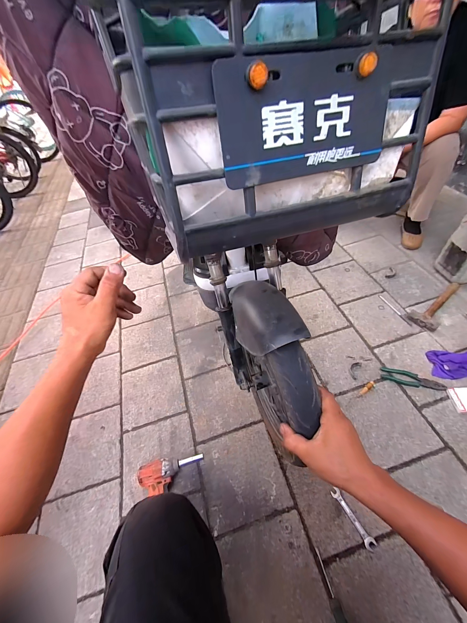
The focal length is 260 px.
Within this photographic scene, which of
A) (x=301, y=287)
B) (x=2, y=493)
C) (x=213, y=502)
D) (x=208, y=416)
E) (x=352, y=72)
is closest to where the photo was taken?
(x=352, y=72)

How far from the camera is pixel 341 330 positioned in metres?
1.104

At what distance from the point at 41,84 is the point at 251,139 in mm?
508

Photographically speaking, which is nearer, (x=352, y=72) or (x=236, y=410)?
(x=352, y=72)

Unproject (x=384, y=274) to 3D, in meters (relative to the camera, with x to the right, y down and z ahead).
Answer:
(0.743, -0.181, 1.263)

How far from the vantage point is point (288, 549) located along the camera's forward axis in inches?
26.36

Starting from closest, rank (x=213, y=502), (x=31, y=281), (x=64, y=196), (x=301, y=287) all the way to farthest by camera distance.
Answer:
(x=213, y=502) < (x=301, y=287) < (x=31, y=281) < (x=64, y=196)

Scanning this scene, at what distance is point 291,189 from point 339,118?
64 millimetres

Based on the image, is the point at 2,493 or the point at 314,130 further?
the point at 2,493

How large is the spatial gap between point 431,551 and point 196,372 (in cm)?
83.3

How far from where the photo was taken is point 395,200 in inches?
11.19

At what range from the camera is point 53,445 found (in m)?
0.343

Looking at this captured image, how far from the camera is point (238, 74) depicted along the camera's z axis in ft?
0.587

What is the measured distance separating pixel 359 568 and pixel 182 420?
2.052 ft

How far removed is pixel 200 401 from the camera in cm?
97.0

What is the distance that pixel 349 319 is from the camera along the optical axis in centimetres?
114.1

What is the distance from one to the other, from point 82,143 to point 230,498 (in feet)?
3.170

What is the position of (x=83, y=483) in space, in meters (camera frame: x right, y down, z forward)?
(-0.485, 0.556, 0.830)

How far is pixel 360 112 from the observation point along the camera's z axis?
8.55 inches

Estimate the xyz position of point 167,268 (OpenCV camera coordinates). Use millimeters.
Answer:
(-394, -253, 1521)

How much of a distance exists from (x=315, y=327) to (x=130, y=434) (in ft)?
2.779

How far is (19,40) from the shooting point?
1.356 ft

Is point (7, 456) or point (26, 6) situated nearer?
point (7, 456)
